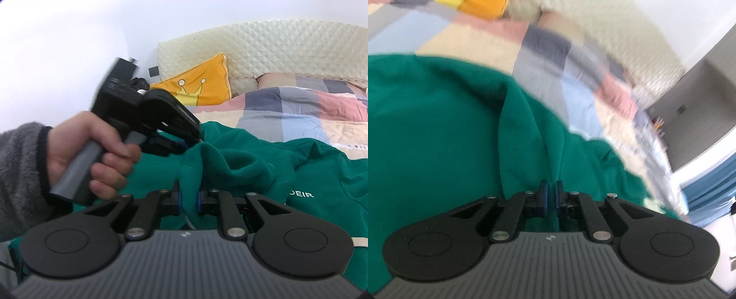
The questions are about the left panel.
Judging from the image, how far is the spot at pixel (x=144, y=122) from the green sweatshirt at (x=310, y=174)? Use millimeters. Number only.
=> 317
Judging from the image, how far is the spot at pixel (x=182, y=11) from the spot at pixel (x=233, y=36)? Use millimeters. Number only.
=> 510
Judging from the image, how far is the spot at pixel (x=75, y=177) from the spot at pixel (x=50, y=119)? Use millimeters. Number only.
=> 1358
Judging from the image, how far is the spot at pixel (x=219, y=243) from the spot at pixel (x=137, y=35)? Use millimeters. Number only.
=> 1779
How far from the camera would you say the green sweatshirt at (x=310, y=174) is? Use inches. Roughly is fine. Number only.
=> 11
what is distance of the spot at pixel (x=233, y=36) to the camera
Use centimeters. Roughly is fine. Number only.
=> 91
